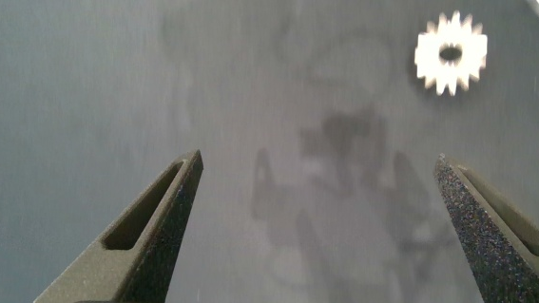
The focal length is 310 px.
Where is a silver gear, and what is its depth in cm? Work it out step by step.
Location: (454, 36)
Opposite edges: (415, 49), (485, 56)
Size in pixels = √((485 - 415)² + (56 - 49)²) = 70 px
Physical size ≈ 4.2 cm
Distance = focal length · physical size / size in pixels = 310 · 4.2 / 70 = 18.6 cm
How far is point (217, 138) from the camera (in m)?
0.238
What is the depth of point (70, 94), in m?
0.246
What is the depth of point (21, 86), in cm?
25.0
